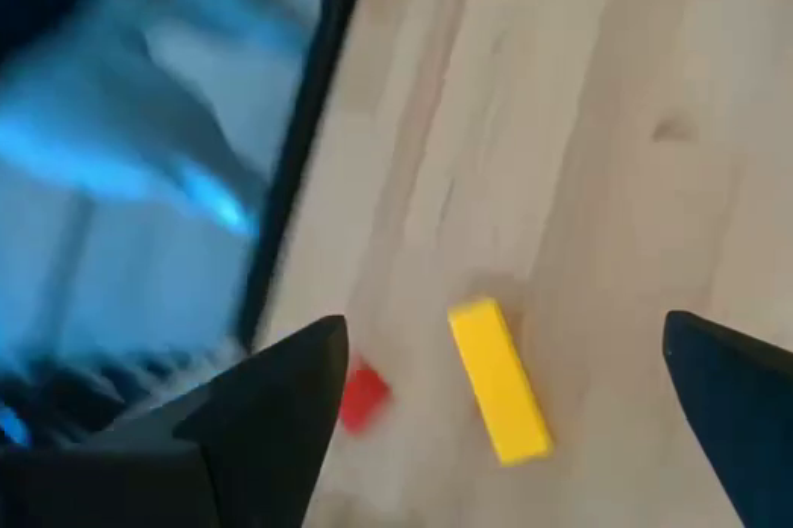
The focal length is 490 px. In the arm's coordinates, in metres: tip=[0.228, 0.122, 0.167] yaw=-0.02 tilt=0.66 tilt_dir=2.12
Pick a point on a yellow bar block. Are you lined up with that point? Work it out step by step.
Yellow bar block: at (498, 380)
Spot straight below the gripper: (604, 339)
Gap right in the image ~ -0.058 m
Gap up in the image ~ -0.023 m
Image right, in the arm's axes = (cos(yaw), sin(yaw)) = (cos(-0.02), sin(-0.02)) = (1.000, -0.020)
Image up, in the arm's axes = (-sin(yaw), cos(yaw)) = (0.020, 1.000)
Move = gap right * image right + gap up * image up = -0.058 * (1.000, -0.020) + (-0.023) * (0.020, 1.000) = (-0.058, -0.022) m
Target = tip + move = (0.228, 0.122) + (-0.058, -0.022) = (0.170, 0.100) m
Length of the move = sqrt((-0.058)**2 + (-0.022)**2) = 0.062 m
Lined up (within 0.02 m)? 0.062 >= 0.02, so no
